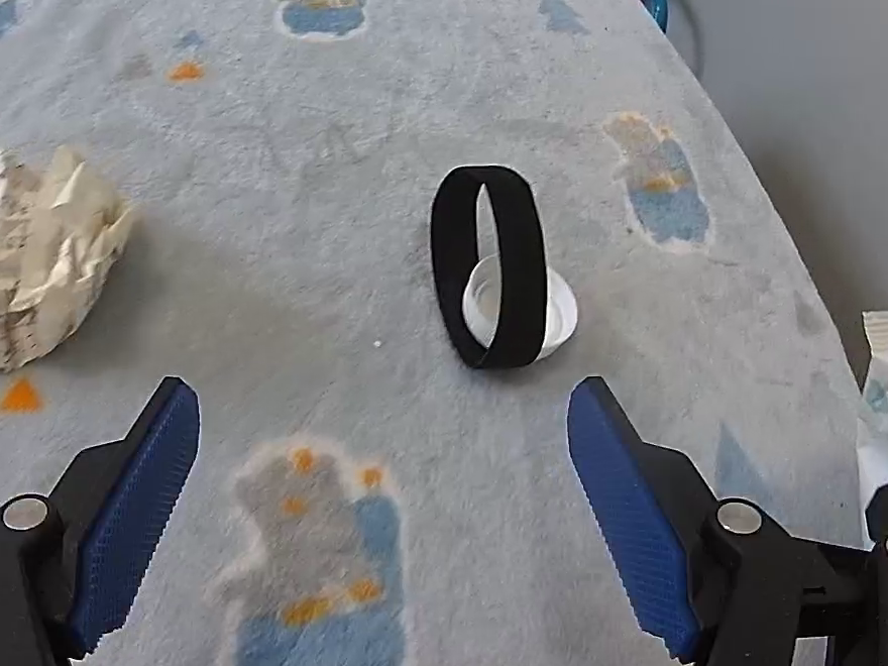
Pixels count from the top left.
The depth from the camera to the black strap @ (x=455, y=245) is 21.4 cm.
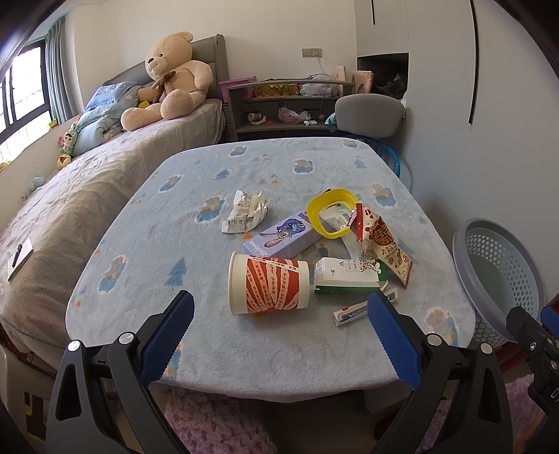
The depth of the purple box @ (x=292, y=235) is 28.7 cm.
